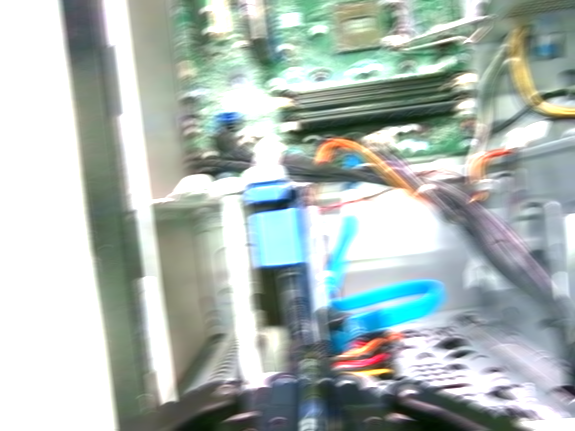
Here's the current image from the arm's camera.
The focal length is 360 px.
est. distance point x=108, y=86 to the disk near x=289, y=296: 130mm
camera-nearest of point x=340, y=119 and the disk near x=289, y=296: the disk near x=289, y=296
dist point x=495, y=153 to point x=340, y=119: 125mm
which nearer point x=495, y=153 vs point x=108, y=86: point x=108, y=86
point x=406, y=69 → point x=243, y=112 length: 146mm
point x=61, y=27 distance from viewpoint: 158mm
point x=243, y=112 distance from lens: 314mm
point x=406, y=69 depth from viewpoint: 304mm
